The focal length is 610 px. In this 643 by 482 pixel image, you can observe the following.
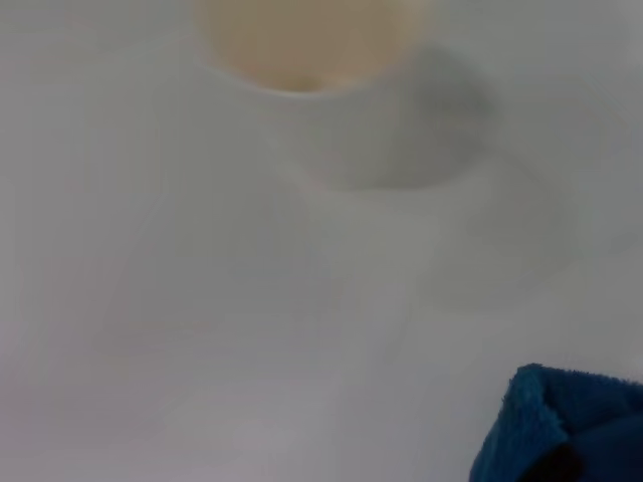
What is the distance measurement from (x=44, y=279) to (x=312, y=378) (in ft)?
0.396

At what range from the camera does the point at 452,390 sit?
22.8cm

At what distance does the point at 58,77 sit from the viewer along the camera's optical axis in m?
0.288

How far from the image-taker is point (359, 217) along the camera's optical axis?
9.97 inches

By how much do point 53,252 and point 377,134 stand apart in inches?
5.79

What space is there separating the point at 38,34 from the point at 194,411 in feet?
0.652

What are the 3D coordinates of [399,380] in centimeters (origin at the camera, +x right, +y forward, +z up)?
(2.7, 23.1, -5.2)

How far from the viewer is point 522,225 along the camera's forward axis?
0.246 m

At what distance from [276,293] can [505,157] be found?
0.365 ft

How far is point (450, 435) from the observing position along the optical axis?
22.2 cm

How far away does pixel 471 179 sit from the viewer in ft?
0.834

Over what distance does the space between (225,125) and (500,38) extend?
0.129m

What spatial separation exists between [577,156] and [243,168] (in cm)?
14.0

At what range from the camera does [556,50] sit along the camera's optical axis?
0.271 metres

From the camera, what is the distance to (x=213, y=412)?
0.233 metres

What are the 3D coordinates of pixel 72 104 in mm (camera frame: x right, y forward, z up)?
(-117, 282, 63)

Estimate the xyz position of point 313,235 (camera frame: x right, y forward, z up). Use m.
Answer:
(-0.006, 0.253, 0.003)

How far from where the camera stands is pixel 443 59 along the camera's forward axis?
0.896ft
